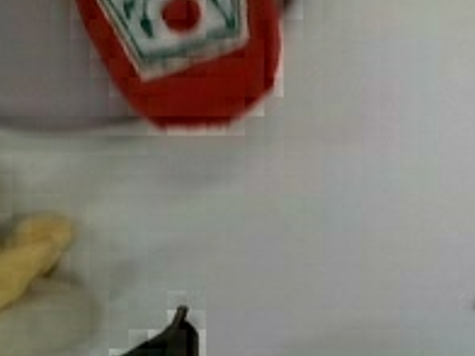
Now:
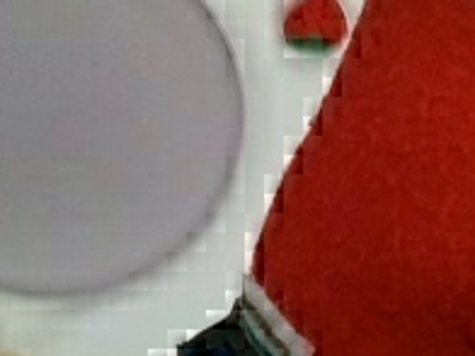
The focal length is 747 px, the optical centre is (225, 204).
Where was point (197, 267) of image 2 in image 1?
out of view
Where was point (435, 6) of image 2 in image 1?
out of view
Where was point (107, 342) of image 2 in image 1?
out of view
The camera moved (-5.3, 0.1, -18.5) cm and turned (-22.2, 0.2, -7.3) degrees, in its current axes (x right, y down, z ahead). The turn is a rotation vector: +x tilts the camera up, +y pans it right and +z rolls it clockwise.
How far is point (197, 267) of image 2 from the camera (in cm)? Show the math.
Match in image 1: out of view, so can't triangulate
Estimated depth ≈ 50.9 cm
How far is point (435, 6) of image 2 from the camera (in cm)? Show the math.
Match in image 1: out of view, so can't triangulate
Estimated depth ≈ 14.8 cm
